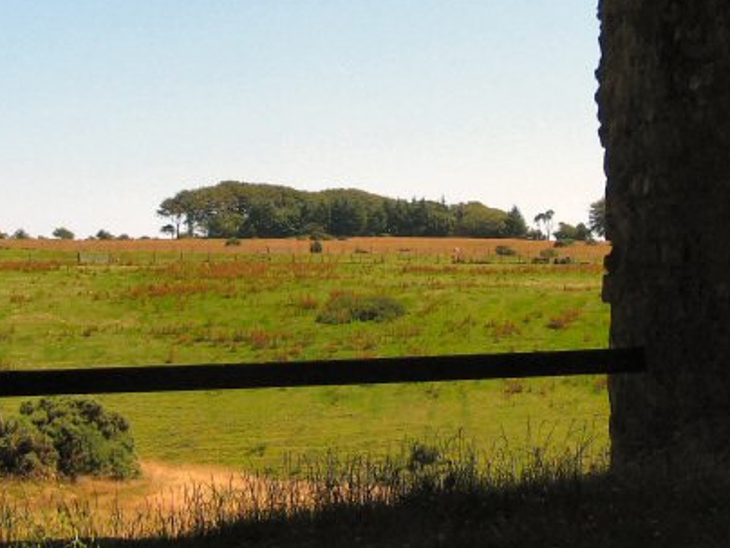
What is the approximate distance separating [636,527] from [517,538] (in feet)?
1.34

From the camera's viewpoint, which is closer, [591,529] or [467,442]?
[591,529]

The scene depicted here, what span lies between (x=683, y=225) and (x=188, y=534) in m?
2.63

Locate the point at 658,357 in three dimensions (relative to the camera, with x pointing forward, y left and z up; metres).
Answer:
(6.19, -1.33, -0.37)

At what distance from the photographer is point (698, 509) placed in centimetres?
459

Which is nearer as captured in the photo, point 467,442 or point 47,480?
point 467,442

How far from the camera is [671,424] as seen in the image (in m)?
6.09

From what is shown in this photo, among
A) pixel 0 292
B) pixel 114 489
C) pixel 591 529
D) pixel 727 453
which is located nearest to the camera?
pixel 591 529

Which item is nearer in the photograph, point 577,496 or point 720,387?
point 577,496

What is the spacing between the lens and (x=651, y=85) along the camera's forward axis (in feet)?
20.2

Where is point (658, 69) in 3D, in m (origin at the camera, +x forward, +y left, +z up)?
(6.10, -1.32, 0.92)

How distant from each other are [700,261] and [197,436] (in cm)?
942

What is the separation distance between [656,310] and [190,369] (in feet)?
7.19

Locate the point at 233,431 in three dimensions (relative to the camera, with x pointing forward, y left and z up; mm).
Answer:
(13759, 1342, -1606)

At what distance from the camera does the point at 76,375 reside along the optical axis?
209 inches

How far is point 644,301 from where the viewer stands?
6270 millimetres

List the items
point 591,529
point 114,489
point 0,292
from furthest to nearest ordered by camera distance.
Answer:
1. point 0,292
2. point 114,489
3. point 591,529

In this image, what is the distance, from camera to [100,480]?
1285 cm

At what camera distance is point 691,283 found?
5937 millimetres

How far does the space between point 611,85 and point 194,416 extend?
10076 mm

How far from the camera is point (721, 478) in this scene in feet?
16.1

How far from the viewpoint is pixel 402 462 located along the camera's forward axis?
5.43m

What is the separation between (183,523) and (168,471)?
8.13 m
